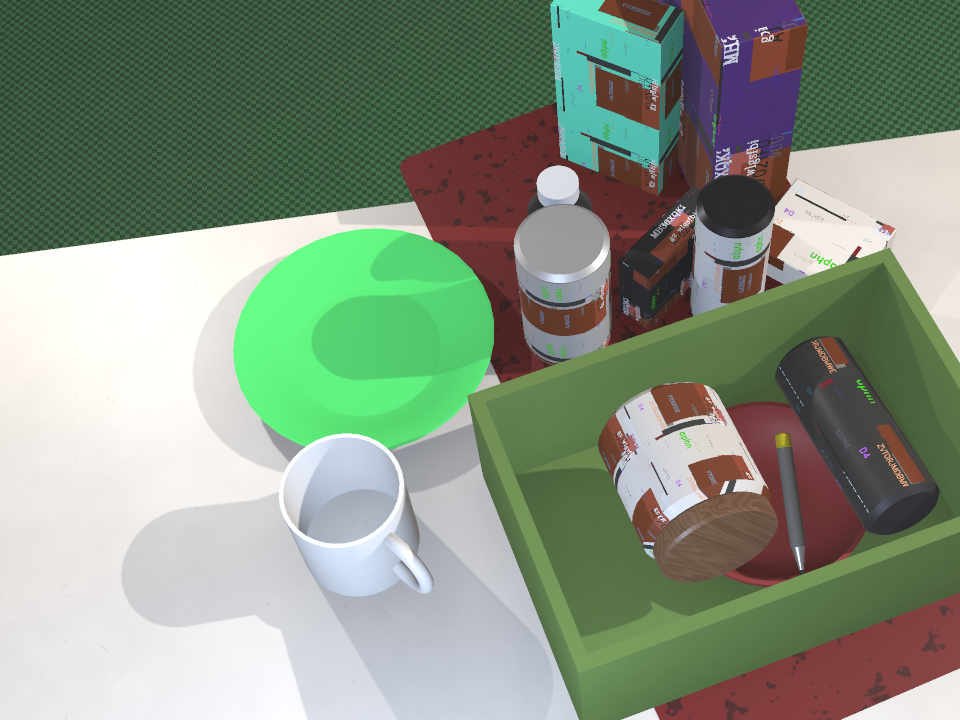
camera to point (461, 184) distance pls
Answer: 122.5 cm
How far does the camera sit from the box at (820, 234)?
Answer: 113.7 cm
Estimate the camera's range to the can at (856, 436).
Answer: 97.7 cm
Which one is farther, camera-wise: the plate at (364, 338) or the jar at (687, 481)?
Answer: the plate
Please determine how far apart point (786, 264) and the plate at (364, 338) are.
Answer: 32.0 cm
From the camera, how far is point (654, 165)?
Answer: 117.0 cm
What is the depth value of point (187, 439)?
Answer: 112.9 cm
